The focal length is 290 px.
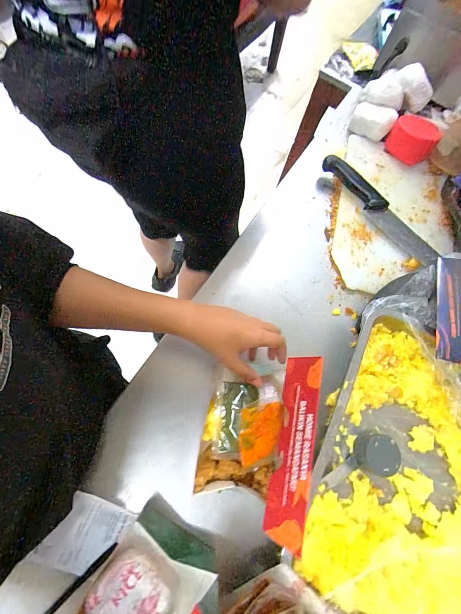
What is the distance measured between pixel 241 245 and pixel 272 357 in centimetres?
20.5

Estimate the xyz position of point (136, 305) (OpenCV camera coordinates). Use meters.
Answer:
(-0.108, -0.001, 0.329)

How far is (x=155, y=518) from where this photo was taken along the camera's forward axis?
0.373 metres

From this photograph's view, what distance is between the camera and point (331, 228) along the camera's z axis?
0.542 meters

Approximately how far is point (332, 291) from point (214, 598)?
0.445m

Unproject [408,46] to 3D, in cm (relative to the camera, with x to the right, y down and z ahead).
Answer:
(39.8, -58.4, 63.9)

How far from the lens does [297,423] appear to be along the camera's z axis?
289 millimetres

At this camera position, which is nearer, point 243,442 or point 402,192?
point 243,442

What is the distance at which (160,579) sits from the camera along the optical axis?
338 millimetres

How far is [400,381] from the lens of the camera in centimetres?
44.4

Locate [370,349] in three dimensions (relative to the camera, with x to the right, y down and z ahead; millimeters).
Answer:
(212, 65, 432)

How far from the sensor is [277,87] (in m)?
2.048

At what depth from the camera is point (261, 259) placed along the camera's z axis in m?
0.498

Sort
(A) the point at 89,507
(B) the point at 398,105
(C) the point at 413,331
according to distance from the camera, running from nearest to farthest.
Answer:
1. (A) the point at 89,507
2. (C) the point at 413,331
3. (B) the point at 398,105

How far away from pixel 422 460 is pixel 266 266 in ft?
1.261

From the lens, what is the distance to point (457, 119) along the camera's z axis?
531mm

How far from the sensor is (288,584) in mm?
323

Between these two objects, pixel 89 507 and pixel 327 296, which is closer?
pixel 89 507

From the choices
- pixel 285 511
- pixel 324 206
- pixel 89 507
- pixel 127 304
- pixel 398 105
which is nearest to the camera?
pixel 285 511

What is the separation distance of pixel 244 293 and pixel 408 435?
337 mm

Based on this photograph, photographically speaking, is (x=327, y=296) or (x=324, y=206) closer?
(x=327, y=296)

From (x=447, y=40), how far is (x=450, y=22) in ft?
0.102

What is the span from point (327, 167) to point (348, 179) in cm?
4.7
